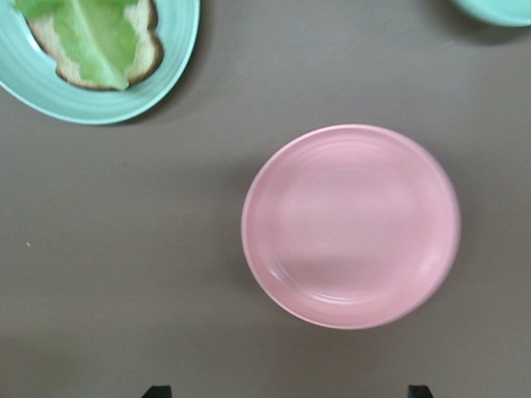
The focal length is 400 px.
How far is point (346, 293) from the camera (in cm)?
40.5
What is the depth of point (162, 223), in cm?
39.4
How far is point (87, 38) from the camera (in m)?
0.30
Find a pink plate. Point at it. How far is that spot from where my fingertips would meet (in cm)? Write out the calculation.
Where the fingertips would meet: pixel (291, 394), depth ≈ 16.4 cm
Pink plate: pixel (350, 225), depth ≈ 38.9 cm
Ahead = object depth - fingertip depth = 38.9 - 16.4 = 22.5 cm
Right of the fingertips ≈ 4.4 cm
Down from the fingertips ≈ -8.0 cm
Distance = √(ahead² + right² + down²) = √(22.5² + 4.4² + (-8.0)²) = 24.3 cm
